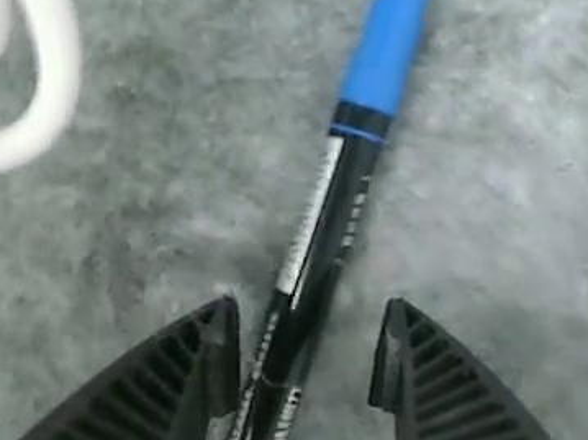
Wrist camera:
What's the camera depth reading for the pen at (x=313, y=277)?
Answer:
12.9 centimetres
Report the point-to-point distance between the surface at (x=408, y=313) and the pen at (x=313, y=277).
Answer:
1.8 centimetres
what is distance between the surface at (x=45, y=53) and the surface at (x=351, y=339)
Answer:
7.6 centimetres
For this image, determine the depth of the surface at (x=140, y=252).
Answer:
13.7 centimetres
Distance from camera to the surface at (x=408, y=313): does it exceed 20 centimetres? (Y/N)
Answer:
N
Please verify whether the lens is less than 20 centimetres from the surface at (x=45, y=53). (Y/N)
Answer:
Y
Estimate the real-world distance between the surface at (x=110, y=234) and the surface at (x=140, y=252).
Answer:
0.6 centimetres
